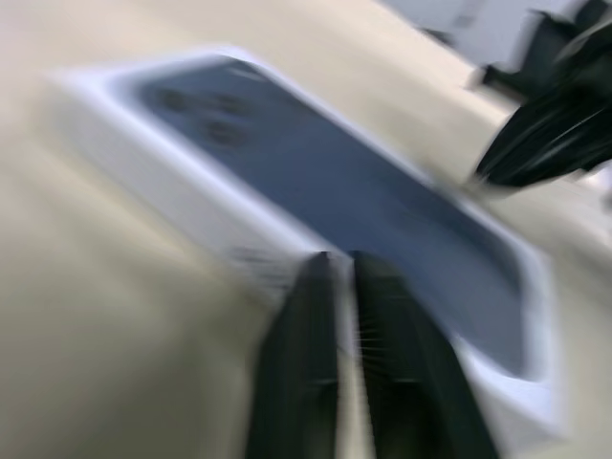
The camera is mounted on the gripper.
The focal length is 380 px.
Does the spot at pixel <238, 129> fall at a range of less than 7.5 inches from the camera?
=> yes
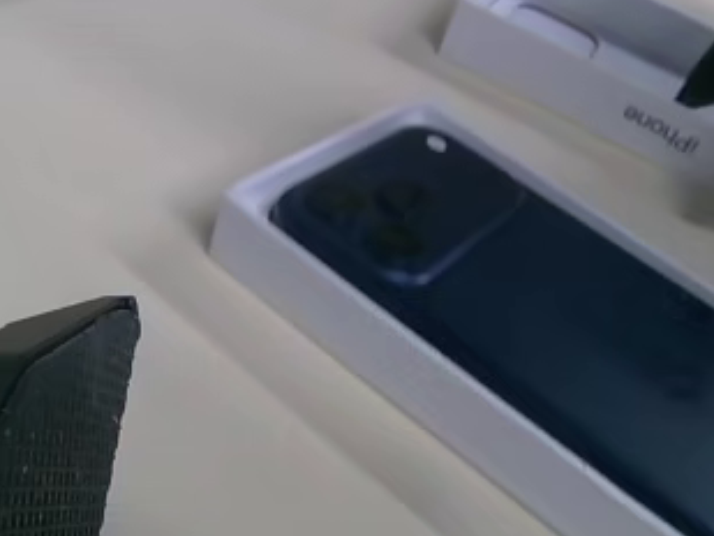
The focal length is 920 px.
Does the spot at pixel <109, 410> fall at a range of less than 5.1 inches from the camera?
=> yes
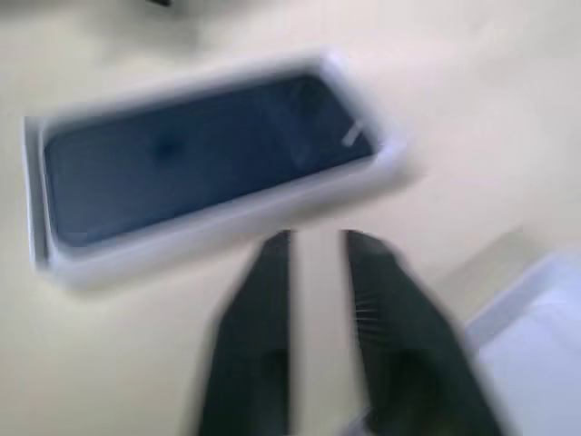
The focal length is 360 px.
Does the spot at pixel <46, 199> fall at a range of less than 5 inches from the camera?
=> no
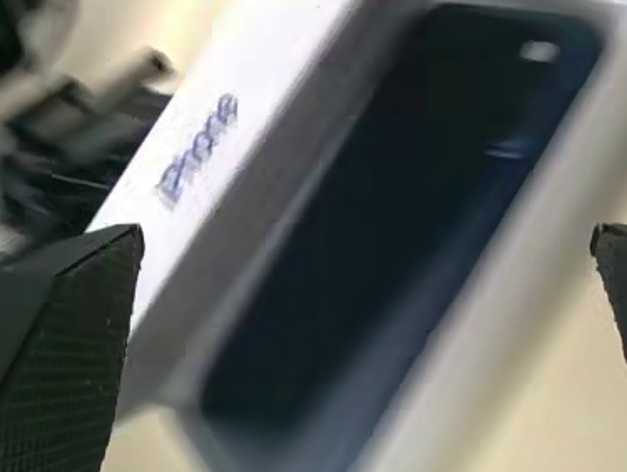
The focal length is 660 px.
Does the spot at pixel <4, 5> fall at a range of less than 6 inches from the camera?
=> no
